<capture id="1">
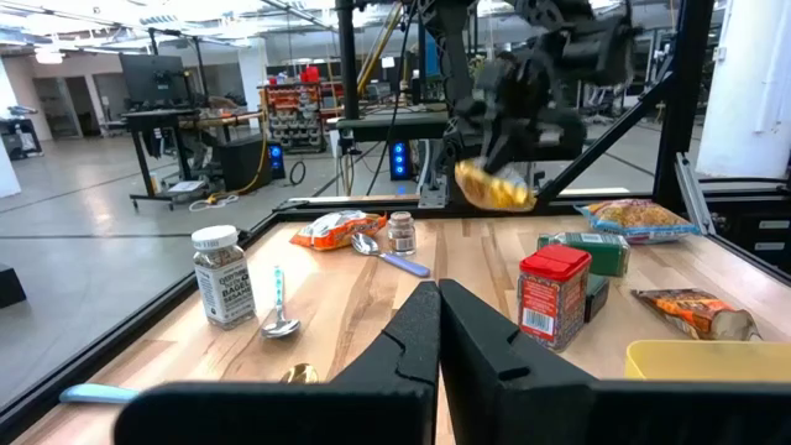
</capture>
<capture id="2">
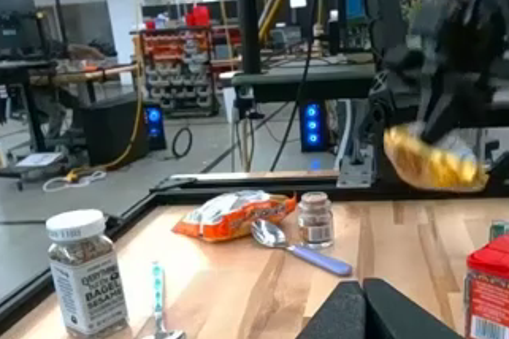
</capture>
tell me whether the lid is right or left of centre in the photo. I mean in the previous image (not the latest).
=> Left
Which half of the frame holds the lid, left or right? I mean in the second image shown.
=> Left
